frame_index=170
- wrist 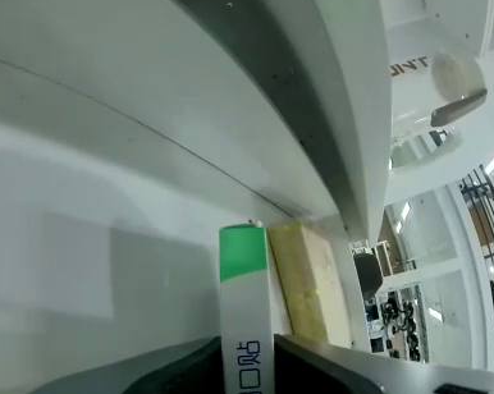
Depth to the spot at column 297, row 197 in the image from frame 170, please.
0.265 m
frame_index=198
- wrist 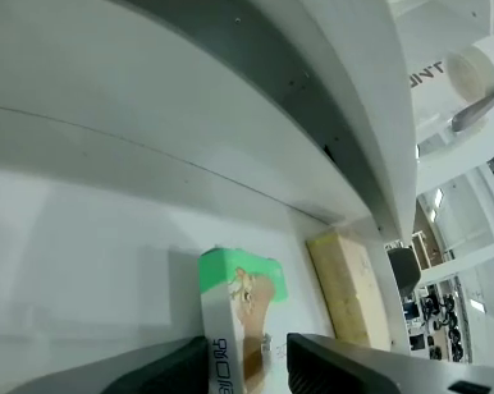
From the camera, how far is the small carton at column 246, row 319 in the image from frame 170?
0.071 m
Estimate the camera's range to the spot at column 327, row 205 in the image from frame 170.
0.295 m
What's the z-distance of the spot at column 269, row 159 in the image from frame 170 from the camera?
0.184 m
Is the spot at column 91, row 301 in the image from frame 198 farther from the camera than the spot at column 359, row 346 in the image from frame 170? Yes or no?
No
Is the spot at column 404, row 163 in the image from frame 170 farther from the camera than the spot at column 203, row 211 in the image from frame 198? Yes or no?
Yes
